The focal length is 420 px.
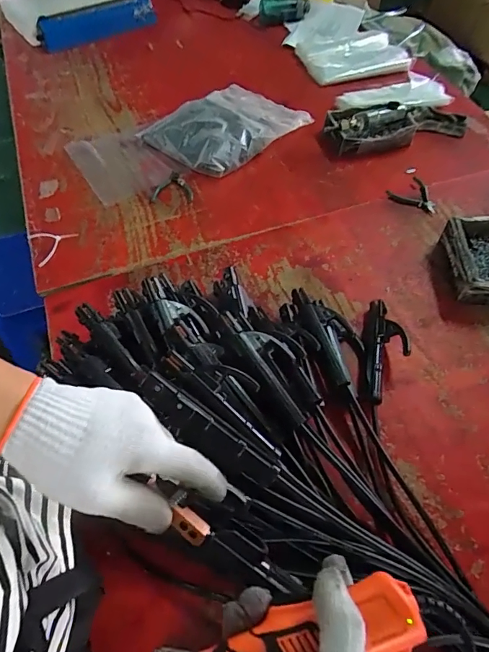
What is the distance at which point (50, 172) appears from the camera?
1036 mm

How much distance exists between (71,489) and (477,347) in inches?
26.87

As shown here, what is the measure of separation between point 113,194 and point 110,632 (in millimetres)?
842

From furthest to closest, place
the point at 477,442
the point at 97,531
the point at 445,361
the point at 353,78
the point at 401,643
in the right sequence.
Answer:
the point at 353,78 > the point at 445,361 > the point at 477,442 > the point at 97,531 > the point at 401,643

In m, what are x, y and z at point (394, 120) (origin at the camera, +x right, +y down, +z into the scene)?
(0.375, -0.514, 1.045)

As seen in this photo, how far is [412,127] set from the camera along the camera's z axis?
1.041 m

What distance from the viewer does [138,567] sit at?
559 millimetres

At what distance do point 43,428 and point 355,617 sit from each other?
0.779ft

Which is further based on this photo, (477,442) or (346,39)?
(346,39)

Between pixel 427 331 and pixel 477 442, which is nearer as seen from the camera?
pixel 477 442

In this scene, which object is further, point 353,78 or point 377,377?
point 353,78

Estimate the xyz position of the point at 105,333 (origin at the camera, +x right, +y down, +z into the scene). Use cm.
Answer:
(-21.3, 1.2, 64.1)

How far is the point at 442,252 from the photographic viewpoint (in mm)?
840

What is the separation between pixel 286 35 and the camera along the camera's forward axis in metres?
1.448

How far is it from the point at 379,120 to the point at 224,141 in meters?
0.393

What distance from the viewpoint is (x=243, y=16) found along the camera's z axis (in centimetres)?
151.0

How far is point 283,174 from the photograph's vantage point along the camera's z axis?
3.364 feet

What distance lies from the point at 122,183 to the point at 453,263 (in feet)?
2.468

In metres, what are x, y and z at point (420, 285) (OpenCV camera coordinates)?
(0.340, -0.077, 0.807)

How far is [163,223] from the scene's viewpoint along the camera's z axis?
928 mm

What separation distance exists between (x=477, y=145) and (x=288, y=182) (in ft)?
1.652

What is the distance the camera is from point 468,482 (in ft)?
1.991

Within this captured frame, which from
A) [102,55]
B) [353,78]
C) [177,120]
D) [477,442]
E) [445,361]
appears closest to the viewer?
[477,442]
